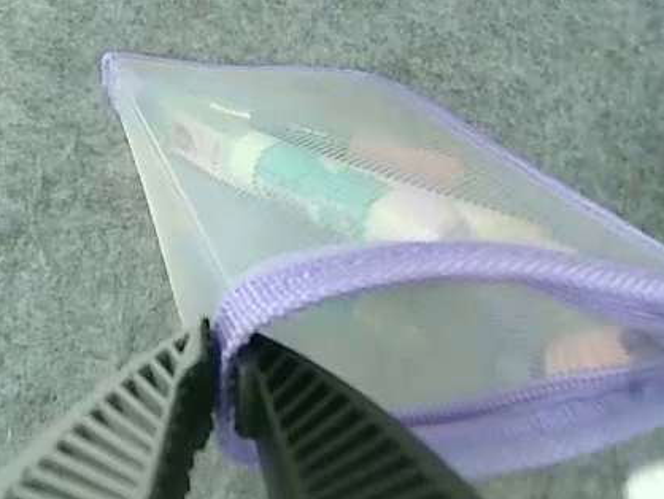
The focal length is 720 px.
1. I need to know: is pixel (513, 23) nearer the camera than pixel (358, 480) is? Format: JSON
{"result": false}
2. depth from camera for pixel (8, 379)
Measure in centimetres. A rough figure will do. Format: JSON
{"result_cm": 26}
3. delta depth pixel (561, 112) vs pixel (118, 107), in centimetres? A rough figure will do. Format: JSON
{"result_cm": 6}
